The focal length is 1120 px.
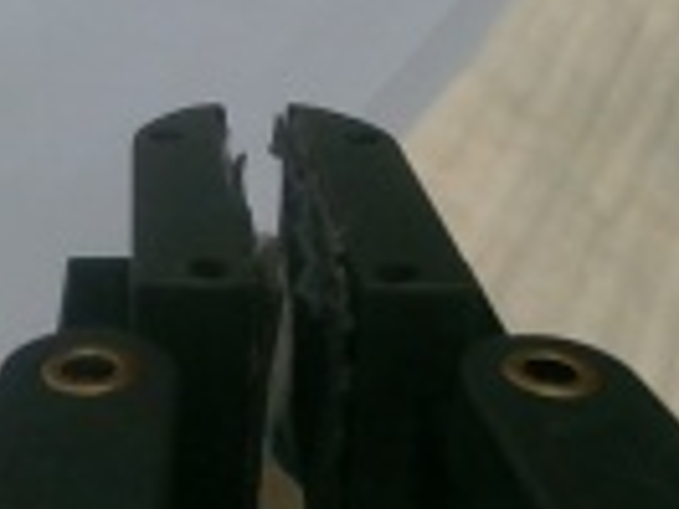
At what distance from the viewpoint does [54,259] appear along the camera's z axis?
0.578 feet

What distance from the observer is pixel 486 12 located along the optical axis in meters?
0.223

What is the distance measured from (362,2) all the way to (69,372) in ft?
0.512

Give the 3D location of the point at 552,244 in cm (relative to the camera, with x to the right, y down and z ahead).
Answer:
(3.1, -0.2, 17.4)

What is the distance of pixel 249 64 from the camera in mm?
206

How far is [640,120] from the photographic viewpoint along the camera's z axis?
0.194m

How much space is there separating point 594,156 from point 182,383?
0.118 meters

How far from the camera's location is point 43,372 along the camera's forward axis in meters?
0.074

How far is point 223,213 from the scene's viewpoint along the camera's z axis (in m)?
0.089

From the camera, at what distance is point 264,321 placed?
0.087 meters

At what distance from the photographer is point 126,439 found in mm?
68

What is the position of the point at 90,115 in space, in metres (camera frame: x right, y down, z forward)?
(-0.045, -0.025, 0.194)

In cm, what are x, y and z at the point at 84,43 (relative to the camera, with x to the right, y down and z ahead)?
(-4.8, -3.9, 20.3)

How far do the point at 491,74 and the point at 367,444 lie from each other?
0.112 m

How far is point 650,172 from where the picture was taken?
0.628 feet

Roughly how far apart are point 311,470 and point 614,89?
122mm

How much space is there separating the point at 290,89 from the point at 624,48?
0.058 meters
